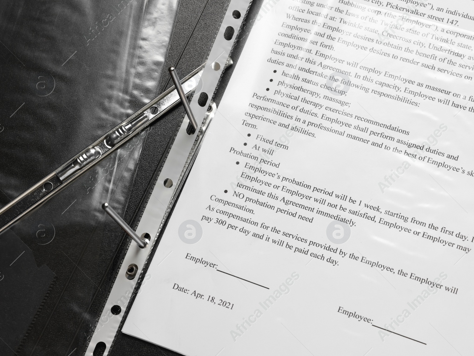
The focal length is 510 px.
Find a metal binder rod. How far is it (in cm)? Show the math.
Position in the image: (183, 98)
Edge pixels: (171, 68), (195, 130)
Apparent size = √((195 − 171)² + (130 − 68)²) = 66 px
Real size ≈ 4.1 cm
Distance from the camera = focal length × real size / apparent size = 510 × 4.1 / 66 = 31.7 cm
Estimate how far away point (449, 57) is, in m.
0.334
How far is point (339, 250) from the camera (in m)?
0.308
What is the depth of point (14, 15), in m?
0.333
